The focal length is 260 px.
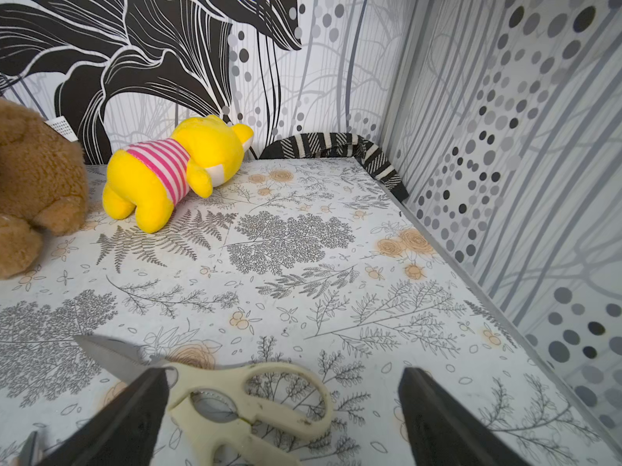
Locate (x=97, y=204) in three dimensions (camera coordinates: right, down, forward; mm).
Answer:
(-276, -35, 308)

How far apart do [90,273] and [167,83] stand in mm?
309

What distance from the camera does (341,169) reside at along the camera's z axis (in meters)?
0.463

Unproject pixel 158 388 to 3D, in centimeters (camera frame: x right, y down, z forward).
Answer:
(-5.3, 5.0, 8.4)

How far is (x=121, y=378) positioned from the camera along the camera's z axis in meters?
0.171

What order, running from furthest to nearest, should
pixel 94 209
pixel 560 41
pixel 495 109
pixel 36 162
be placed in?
1. pixel 495 109
2. pixel 94 209
3. pixel 560 41
4. pixel 36 162

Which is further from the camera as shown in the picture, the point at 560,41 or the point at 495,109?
the point at 495,109

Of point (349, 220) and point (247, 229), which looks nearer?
point (247, 229)

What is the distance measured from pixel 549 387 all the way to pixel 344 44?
47.0 centimetres

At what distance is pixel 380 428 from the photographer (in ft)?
0.582

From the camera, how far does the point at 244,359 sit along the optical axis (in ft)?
0.641

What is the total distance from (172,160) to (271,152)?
0.674 feet

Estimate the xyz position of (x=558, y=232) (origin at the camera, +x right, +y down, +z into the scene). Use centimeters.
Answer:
(23.3, 0.0, 27.7)

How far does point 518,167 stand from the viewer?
0.309 m

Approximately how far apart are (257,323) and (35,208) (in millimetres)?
256

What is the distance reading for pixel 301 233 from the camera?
1.038 feet

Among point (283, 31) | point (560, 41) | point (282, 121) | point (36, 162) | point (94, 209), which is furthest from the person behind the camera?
point (282, 121)

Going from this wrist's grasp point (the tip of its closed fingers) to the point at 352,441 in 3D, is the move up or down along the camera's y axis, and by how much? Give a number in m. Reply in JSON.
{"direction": "down", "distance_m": 0.072}

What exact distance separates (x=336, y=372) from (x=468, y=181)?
0.966 ft

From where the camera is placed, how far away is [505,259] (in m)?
0.324

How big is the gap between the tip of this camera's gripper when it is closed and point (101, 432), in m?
0.055

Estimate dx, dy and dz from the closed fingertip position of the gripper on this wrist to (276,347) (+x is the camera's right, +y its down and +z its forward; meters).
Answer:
(-0.019, 0.034, 0.111)

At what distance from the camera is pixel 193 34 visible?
374mm

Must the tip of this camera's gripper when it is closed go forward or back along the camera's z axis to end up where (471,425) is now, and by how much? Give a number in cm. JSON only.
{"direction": "back", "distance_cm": 2.3}

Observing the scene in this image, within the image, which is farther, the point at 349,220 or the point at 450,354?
the point at 349,220

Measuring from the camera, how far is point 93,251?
0.251 m

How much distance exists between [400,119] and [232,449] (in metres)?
0.493
